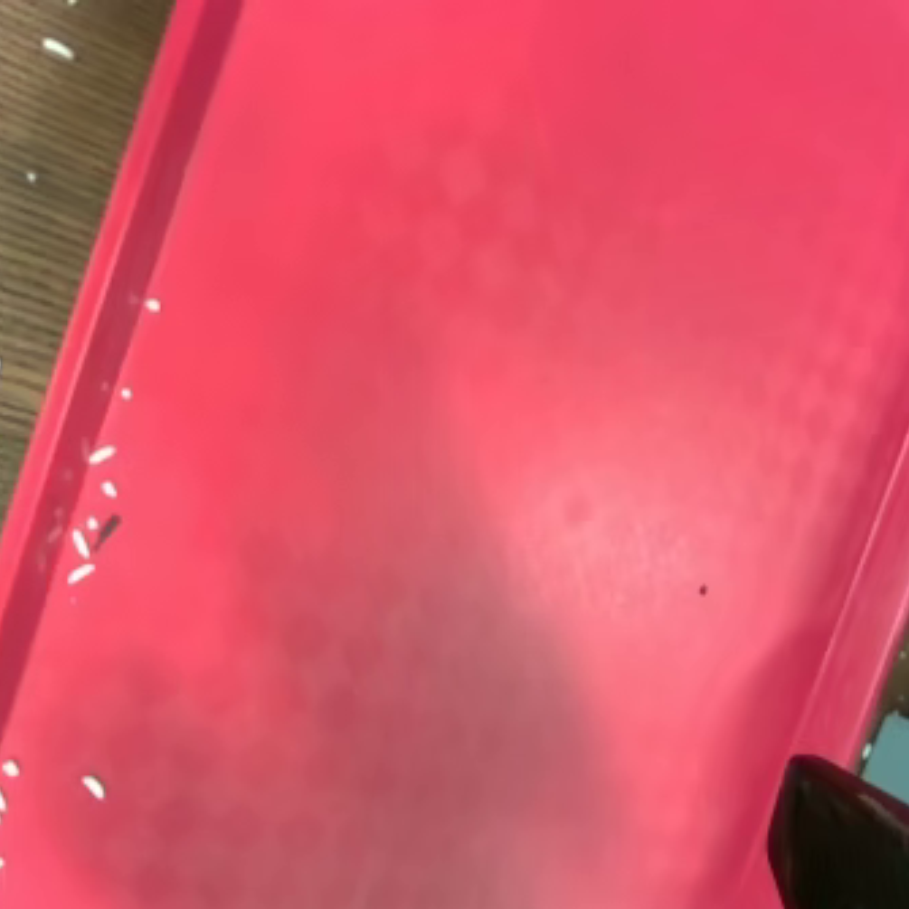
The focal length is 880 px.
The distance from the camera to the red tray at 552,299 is 238 mm.
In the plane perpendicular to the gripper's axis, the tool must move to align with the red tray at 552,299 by 55 mm to the right and 14 mm up.
